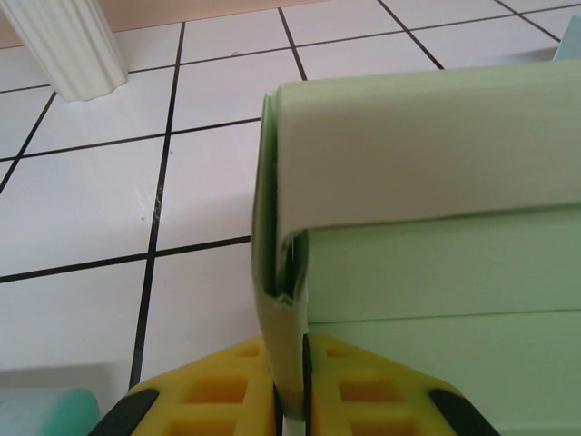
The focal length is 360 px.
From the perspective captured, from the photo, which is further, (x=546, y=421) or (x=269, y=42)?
(x=269, y=42)

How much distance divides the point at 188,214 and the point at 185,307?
5.4 centimetres

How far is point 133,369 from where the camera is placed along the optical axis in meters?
0.136

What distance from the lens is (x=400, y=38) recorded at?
0.982 feet

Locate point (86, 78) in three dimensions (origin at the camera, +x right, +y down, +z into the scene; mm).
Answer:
(-151, -106, 266)

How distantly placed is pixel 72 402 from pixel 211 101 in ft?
0.679

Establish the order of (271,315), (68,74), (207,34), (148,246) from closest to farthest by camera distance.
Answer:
(271,315), (148,246), (68,74), (207,34)

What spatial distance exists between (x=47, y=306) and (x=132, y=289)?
0.125ft

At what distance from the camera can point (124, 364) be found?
0.137 meters

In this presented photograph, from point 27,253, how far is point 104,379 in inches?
3.45

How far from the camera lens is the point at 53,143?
0.242 meters

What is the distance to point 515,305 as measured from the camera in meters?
0.133

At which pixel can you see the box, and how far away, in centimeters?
(427, 155), 5.3 centimeters

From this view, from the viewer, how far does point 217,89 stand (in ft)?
0.887

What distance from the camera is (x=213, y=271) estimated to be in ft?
0.533

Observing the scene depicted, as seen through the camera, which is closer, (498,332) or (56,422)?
(56,422)

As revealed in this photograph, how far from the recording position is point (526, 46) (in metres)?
0.273

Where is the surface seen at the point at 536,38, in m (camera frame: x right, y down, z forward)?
(0.195, -0.142, 0.279)
